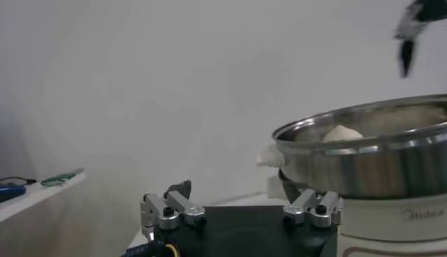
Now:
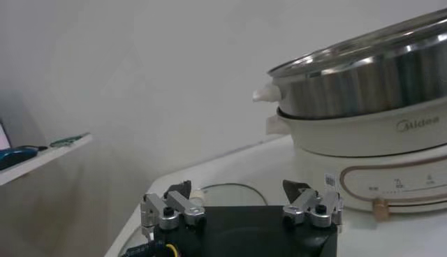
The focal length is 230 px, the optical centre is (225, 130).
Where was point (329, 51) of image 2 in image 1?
[331, 115]
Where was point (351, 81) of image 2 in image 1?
[356, 166]
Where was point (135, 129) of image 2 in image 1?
[131, 168]
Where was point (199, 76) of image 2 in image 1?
[201, 122]
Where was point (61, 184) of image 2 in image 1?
[44, 219]
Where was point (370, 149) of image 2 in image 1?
[374, 233]
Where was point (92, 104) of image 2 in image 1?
[91, 139]
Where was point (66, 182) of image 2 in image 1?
[50, 218]
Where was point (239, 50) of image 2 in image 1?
[243, 101]
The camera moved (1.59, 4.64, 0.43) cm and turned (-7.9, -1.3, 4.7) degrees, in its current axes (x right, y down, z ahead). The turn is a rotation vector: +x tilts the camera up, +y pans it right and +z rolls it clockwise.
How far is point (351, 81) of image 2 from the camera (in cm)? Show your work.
In image 1: (356, 166)
Lens distortion: small
Without the rotation = (356, 166) rotated by (7.9, 1.3, -4.7) degrees = (363, 123)
Disparity in y = 123 - 81 = 42 px
Pixels from centre = 123 - 130 = -7 px
Depth = (focal length × move down - pixels from centre × move ahead) / disparity = (230 × 4.64 - (-7) × 0.43) / 42 = (1067.2 - (-3.01)) / 42 = 1070.21 / 42 = 25.5 cm
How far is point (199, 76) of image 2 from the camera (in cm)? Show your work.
In image 1: (201, 122)
Lens distortion: small
Without the rotation = (201, 122) rotated by (7.9, 1.3, -4.7) degrees = (204, 92)
Disparity in y = 92 - 76 = 16 px
Pixels from centre = 92 - 130 = -38 px
Depth = (focal length × move down - pixels from centre × move ahead) / disparity = (230 × 4.64 - (-38) × 0.43) / 16 = (1067.2 - (-16.34)) / 16 = 1083.54 / 16 = 67.7 cm
